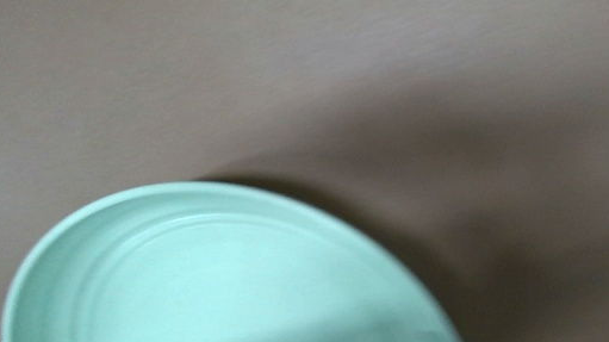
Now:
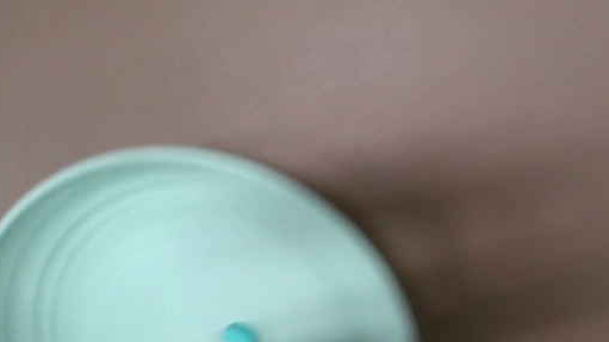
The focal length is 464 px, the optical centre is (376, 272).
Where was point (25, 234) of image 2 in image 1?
[54, 265]
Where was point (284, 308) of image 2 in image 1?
[328, 338]
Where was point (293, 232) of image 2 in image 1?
[337, 261]
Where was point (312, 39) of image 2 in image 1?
[354, 37]
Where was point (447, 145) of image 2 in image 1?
[515, 157]
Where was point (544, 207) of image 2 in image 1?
out of view
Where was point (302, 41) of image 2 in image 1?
[342, 39]
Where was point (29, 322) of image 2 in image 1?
out of view
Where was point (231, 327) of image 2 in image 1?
out of view
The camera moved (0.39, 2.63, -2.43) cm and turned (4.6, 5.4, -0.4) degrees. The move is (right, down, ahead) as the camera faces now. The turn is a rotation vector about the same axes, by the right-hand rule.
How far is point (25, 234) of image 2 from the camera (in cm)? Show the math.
Match in image 1: (54, 265)
Lens distortion: small
With the camera's turn undone = (54, 265) rotated by (-4.6, -5.4, 0.4) degrees = (-16, 301)
Parallax in y = 301 − 234 = 67 px
Pixels from centre = 301 − 272 = 29 px
Depth = (focal length × move down − pixels from centre × move ahead) ÷ parallax = (464 × 2.63 − 29 × (-2.43)) ÷ 67 = (1220.32 − (-70.47)) ÷ 67 = 1290.79 ÷ 67 = 19.3 cm
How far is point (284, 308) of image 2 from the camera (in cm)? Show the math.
Match in image 1: (328, 338)
Lens distortion: small
With the camera's turn undone = (328, 338) rotated by (-4.6, -5.4, 0.4) degrees = (282, 377)
Parallax in y = 377 − 308 = 69 px
Pixels from centre = 377 − 272 = 105 px
Depth = (focal length × move down − pixels from centre × move ahead) ÷ parallax = (464 × 2.63 − 105 × (-2.43)) ÷ 69 = (1220.32 − (-255.15)) ÷ 69 = 1475.47 ÷ 69 = 21.4 cm
